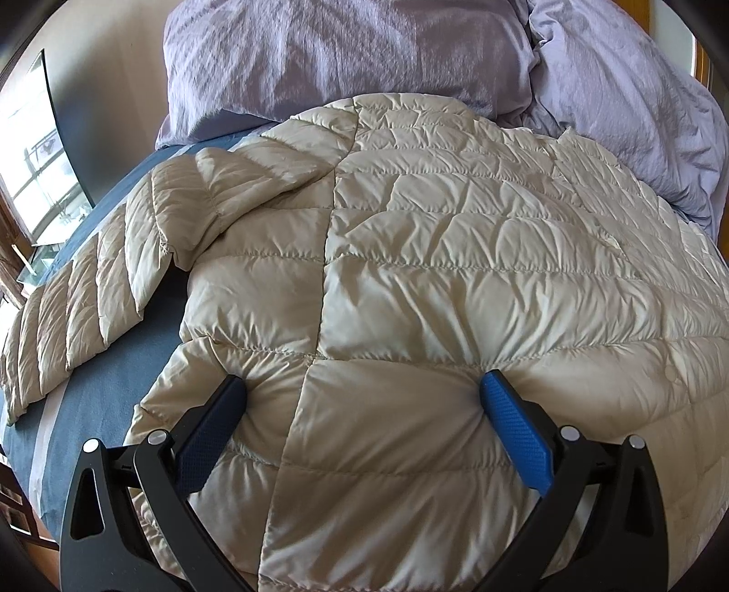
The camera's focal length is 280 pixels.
Find the jacket and give the pixel.
=> x=456, y=273
Tell me how far into the scene point x=214, y=328 sits, measured from the camera.
=> From where the picture was taken, point x=214, y=328 is about 10.3 centimetres away.
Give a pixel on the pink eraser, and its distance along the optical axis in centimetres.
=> I don't see any pink eraser in this image.
